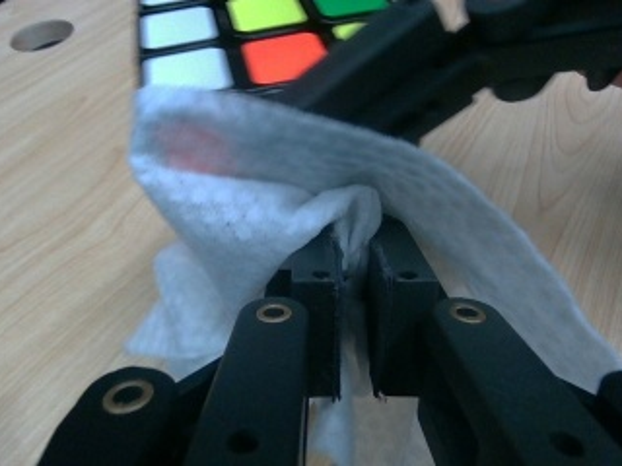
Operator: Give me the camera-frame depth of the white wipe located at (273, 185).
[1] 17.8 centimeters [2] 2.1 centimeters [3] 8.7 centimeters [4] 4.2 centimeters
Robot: [3] 8.7 centimeters
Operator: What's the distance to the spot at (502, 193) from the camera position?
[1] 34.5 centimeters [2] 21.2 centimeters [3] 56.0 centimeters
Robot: [2] 21.2 centimeters
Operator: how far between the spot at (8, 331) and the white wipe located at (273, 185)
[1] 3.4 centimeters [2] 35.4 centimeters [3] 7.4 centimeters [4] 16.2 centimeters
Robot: [4] 16.2 centimeters
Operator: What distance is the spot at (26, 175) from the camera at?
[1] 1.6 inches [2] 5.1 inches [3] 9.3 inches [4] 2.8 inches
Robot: [3] 9.3 inches
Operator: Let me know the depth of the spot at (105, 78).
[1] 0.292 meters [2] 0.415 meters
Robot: [1] 0.292 meters
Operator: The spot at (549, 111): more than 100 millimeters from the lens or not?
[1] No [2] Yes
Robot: [2] Yes
